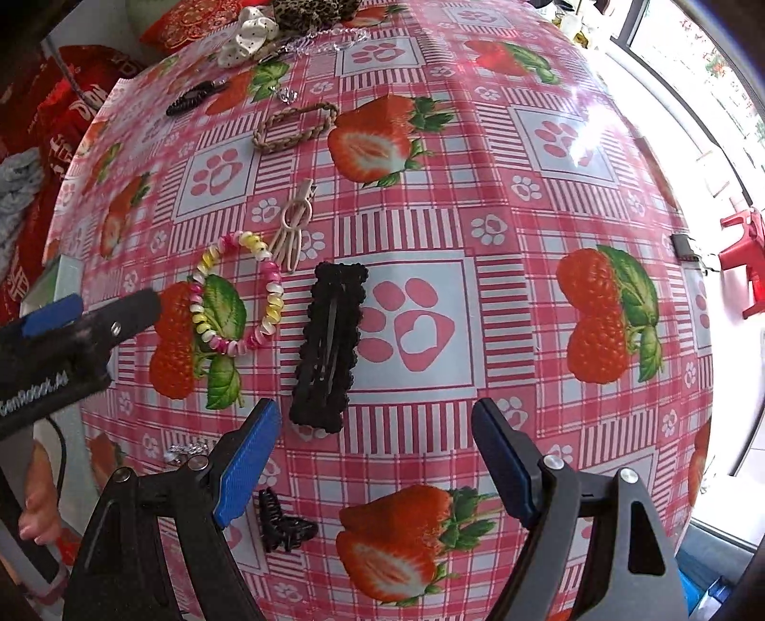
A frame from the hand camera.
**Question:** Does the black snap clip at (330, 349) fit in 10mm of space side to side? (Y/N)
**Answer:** N

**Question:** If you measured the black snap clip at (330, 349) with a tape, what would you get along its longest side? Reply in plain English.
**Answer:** That's around 80mm.

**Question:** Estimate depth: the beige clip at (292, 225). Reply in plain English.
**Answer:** 153mm.

